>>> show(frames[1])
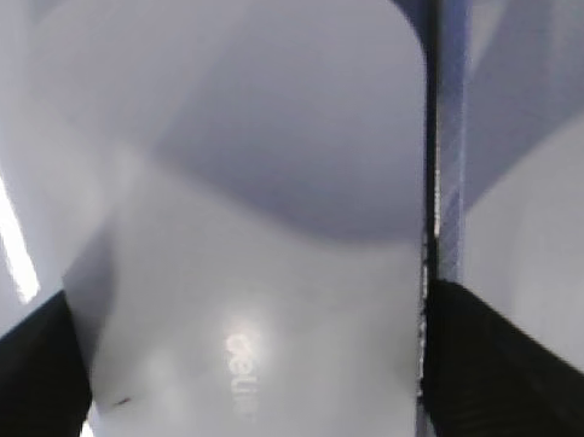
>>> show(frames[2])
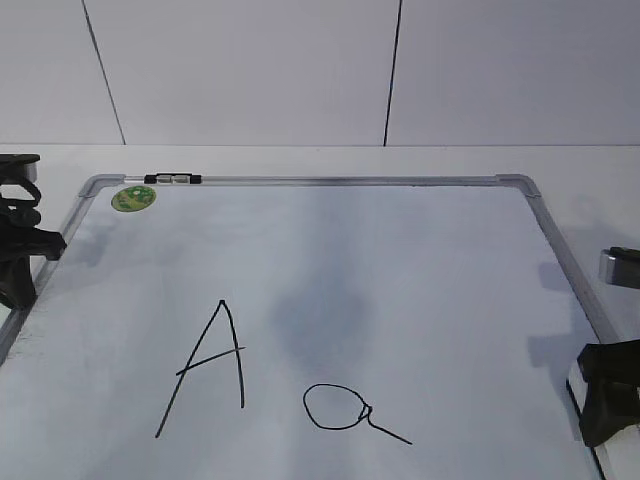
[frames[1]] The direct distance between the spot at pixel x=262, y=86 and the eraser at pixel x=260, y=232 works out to 0.9 in.
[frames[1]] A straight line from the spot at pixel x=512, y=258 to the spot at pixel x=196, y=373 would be 3.0 in long.
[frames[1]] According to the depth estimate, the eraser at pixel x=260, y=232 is 3.7 in from the camera.
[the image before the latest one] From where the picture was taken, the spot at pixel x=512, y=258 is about 5.4 in away.
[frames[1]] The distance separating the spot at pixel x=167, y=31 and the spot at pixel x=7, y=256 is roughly 3.2 in.
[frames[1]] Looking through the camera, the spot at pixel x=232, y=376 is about 4.2 in away.
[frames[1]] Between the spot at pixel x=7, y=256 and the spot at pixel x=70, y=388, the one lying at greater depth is the spot at pixel x=7, y=256.
